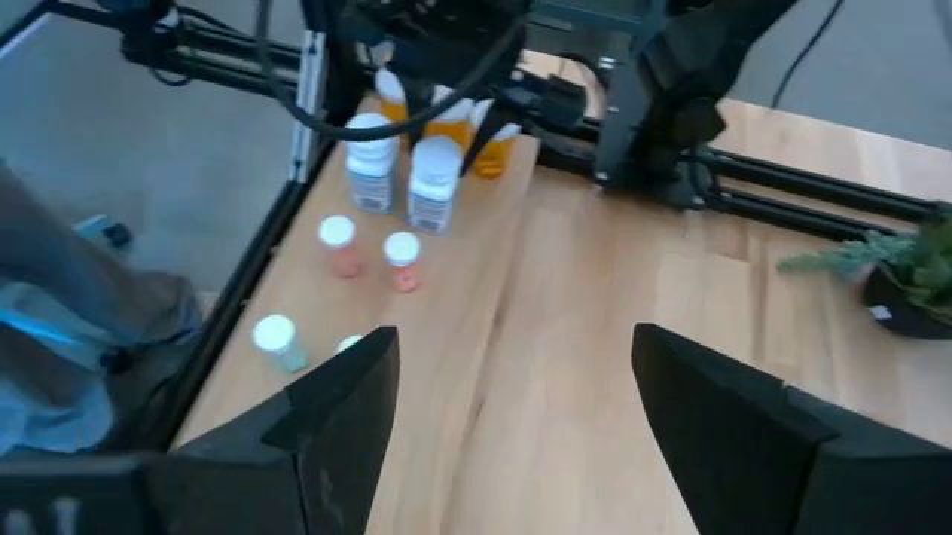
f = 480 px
**To place the white cap located at 402,245 at the white bottle located at 272,335, would a person move it down or up in the picture?**
down

**Which way — left or right — should the gripper slide to avoid the white bottle located at 272,335?**
right

**quick one: does the white cap located at 402,245 have to move left or right to line up with the gripper?**
right

